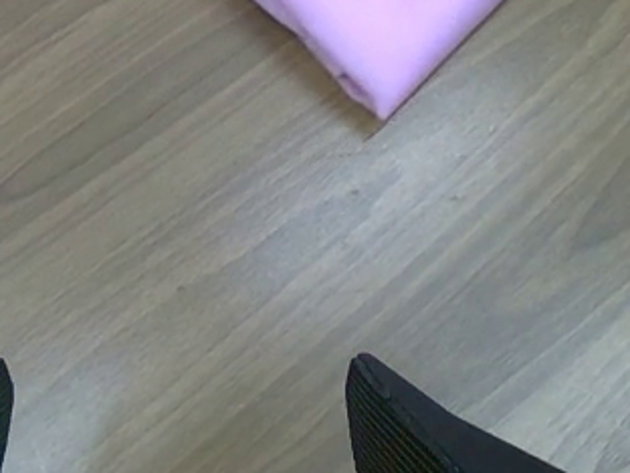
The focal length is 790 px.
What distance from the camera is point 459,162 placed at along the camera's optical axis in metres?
0.313

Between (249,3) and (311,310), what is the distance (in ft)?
0.405

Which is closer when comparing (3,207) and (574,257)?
(3,207)

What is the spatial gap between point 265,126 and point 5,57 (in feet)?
0.338

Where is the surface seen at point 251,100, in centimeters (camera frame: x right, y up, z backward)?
(-2.5, 5.2, -30.4)

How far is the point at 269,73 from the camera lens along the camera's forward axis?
30.8 cm

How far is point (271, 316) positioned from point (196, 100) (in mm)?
87

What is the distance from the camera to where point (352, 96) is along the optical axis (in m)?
0.308

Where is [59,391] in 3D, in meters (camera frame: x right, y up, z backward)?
(-0.089, -0.054, -0.267)

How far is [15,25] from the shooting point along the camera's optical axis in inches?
11.64

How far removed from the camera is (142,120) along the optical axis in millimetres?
295

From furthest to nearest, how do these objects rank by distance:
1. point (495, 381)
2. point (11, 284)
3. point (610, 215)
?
point (610, 215) > point (495, 381) > point (11, 284)

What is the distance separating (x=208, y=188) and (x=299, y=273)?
0.151 ft

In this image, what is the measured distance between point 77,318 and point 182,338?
38 mm

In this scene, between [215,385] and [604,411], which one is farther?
[604,411]

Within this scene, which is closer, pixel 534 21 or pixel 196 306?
pixel 196 306

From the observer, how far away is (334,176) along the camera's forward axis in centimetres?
30.3

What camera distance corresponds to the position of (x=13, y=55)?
0.293 m

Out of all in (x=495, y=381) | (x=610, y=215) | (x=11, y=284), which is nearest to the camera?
(x=11, y=284)

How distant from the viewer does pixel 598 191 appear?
32.0 centimetres

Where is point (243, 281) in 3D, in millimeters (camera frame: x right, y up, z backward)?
(-26, -17, -287)

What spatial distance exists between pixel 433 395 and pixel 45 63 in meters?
0.190

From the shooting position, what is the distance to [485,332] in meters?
0.299
